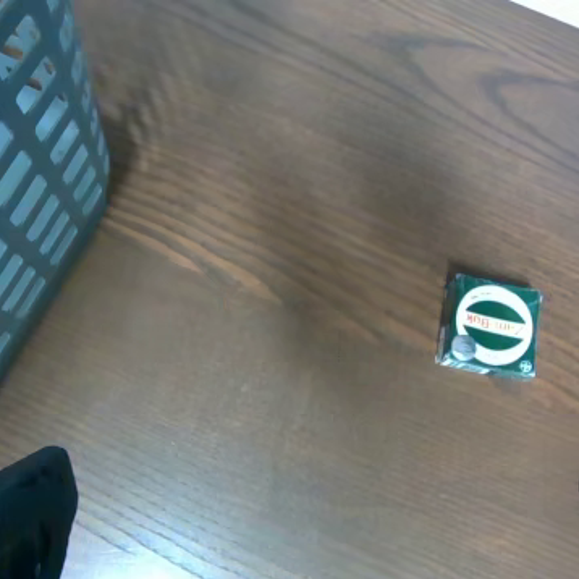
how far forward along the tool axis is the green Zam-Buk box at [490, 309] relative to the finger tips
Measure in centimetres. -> 25.3 cm
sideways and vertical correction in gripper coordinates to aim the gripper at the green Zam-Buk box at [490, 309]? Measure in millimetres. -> right: 116 mm and down: 100 mm
